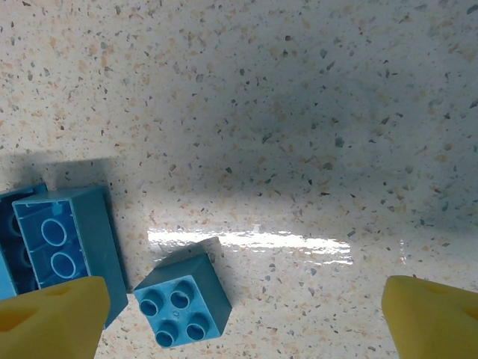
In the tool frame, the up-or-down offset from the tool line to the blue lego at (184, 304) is 1 in down.
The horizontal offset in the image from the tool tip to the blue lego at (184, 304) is 1 in left.
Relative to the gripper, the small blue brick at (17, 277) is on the left.
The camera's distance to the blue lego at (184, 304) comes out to 5 in.
